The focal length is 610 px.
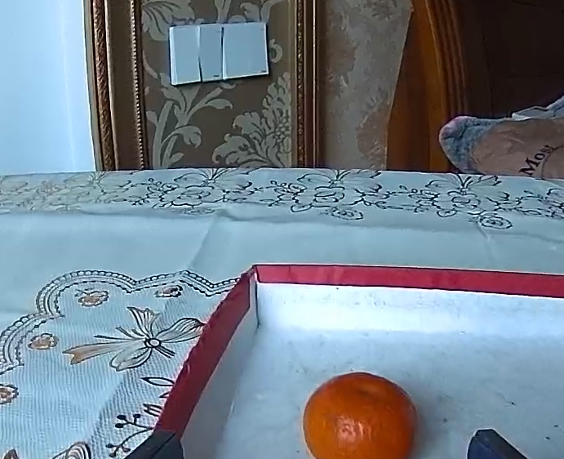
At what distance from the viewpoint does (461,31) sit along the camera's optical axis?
1174 millimetres

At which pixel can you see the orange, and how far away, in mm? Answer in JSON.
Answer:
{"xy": [359, 425], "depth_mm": 208}

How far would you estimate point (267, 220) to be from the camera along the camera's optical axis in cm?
47.8

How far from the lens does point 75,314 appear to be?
0.346 metres

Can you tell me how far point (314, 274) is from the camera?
314 mm

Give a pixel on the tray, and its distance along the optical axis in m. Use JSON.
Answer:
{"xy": [512, 282], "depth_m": 0.305}

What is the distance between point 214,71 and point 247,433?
772 mm

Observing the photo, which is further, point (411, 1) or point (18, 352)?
point (411, 1)

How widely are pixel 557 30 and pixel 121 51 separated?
116.1 centimetres

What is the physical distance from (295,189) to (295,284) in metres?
0.249

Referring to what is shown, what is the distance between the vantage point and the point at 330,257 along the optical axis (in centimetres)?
40.9

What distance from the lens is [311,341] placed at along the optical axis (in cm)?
30.8

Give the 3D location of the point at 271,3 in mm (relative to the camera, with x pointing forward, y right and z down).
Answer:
(967, -22, -375)

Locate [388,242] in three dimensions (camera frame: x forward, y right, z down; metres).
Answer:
(0.432, 0.076, 0.009)

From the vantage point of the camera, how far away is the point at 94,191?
1.866 ft

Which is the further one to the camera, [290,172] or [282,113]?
[282,113]

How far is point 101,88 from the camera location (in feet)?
2.707

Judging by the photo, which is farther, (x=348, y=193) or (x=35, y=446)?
(x=348, y=193)

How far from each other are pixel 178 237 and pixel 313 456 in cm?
25.2
